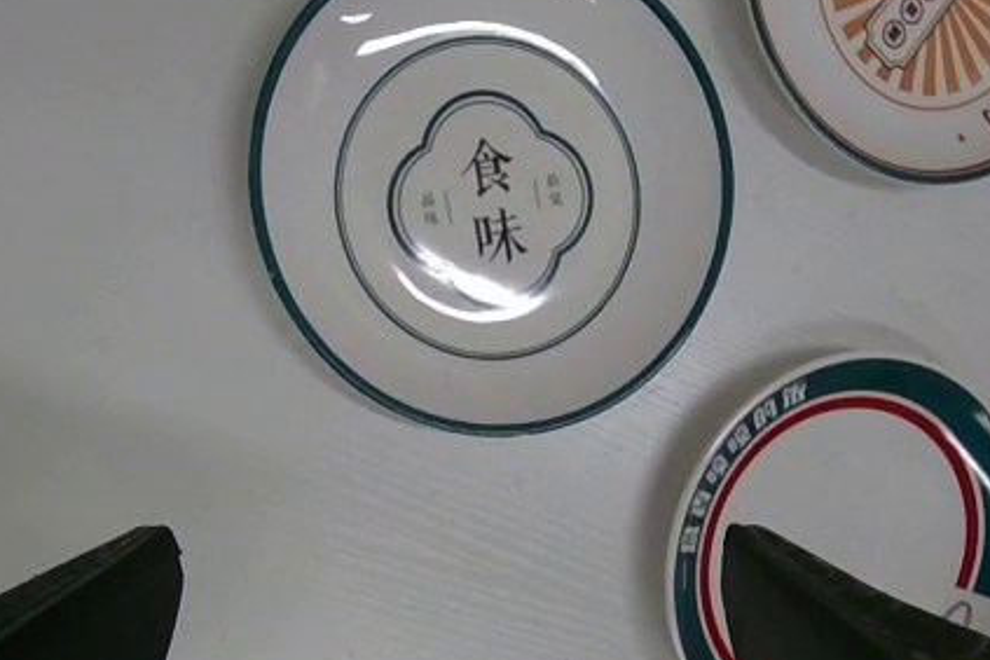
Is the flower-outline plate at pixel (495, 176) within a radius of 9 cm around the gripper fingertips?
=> no
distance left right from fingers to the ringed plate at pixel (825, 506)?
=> right: 15.6 cm
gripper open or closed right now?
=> Open, jaws apart
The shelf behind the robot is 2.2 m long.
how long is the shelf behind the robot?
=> The shelf behind the robot is 2.2 m long.
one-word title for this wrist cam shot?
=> Plates
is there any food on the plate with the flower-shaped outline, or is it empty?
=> It's empty
